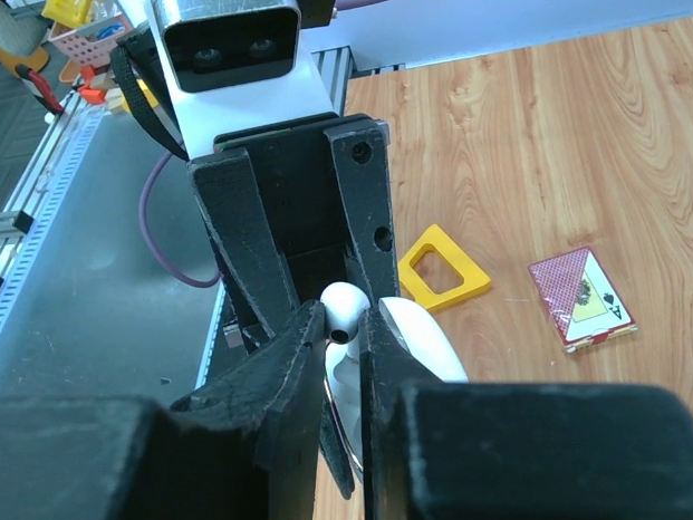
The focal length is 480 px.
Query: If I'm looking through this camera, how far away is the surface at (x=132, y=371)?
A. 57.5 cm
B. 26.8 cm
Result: A. 57.5 cm
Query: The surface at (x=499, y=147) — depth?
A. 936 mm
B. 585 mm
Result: B. 585 mm
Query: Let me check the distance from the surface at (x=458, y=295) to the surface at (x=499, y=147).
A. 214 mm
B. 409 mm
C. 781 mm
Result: A. 214 mm
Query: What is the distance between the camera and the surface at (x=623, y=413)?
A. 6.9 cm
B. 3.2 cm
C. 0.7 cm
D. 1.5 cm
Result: B. 3.2 cm
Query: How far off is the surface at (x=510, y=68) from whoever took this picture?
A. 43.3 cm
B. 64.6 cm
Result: B. 64.6 cm
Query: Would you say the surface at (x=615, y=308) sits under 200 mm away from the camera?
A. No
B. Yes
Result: A. No
